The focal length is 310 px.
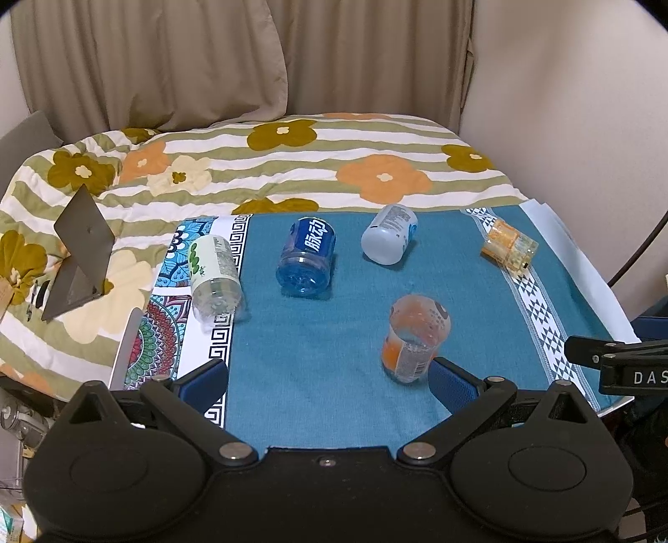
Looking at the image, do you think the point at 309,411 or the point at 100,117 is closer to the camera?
the point at 309,411

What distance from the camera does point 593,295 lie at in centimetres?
34.3

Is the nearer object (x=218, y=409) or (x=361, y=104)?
(x=218, y=409)

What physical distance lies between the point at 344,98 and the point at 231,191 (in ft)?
2.75

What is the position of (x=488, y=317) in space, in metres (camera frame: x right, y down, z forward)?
(0.216, 0.036, 0.378)

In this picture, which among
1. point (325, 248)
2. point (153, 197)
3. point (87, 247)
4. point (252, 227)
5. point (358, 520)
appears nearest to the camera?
point (358, 520)

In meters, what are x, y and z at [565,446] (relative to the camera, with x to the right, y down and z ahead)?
(0.055, 0.036, 0.050)

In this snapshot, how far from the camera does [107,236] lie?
0.73 meters

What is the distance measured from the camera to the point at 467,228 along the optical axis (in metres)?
0.49

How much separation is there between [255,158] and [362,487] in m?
1.09

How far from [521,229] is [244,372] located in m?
0.53

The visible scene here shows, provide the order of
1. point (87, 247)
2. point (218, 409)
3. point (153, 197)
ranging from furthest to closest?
point (153, 197) > point (87, 247) > point (218, 409)

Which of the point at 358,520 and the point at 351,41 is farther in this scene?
the point at 351,41

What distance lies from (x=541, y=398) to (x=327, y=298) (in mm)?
326

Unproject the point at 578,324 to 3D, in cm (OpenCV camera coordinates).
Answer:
(38.7, 5.2, 36.2)

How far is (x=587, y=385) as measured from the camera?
0.987 ft

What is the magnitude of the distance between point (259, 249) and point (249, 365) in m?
0.19

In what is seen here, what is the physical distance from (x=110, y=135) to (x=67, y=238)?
968mm

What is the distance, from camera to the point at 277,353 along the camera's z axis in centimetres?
34.7

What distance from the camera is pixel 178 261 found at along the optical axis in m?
0.44

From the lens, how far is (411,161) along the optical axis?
97.9cm

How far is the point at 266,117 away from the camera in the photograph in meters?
1.18

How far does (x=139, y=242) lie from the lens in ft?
2.44
